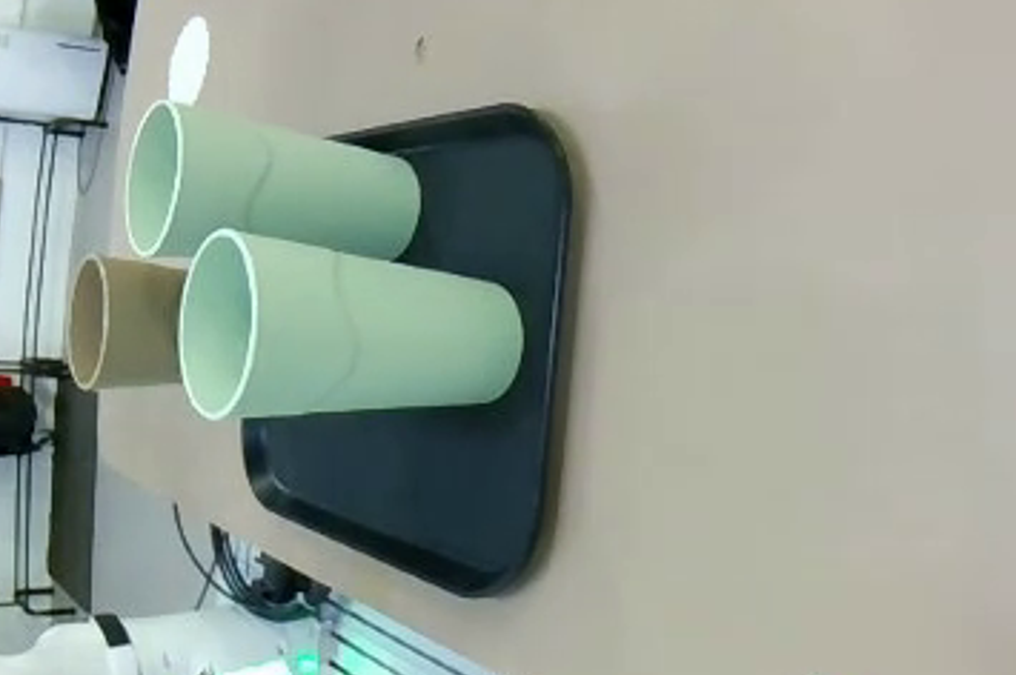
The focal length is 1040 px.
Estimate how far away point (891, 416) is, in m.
0.371
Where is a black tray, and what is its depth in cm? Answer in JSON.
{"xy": [433, 490], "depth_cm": 59.9}
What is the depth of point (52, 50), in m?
3.799
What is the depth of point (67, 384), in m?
4.085
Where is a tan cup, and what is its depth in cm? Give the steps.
Location: (127, 298)
Edge pixels: (120, 383), (128, 261)
Size in pixels = √((128 − 120)² + (383 − 261)²) = 122 px
Real size ≈ 7.6 cm
Depth = focal length × real size ÷ size in pixels = 1040 × 7.6 ÷ 122 = 64.8 cm
